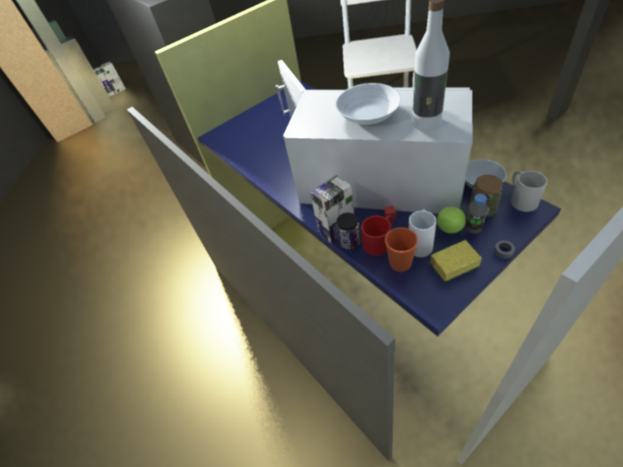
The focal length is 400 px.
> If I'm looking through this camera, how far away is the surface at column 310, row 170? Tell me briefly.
Close to 1182 millimetres.
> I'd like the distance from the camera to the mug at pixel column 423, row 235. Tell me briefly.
Its depth is about 1030 millimetres.
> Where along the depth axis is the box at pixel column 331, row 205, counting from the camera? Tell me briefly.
The depth is 1075 millimetres.
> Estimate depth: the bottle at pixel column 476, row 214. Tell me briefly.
Depth: 1069 millimetres.
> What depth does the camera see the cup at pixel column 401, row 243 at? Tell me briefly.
Estimated at 1081 millimetres.
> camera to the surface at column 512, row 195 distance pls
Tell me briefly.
Approximately 1160 millimetres.
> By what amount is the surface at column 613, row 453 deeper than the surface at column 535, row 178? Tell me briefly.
by 215 millimetres
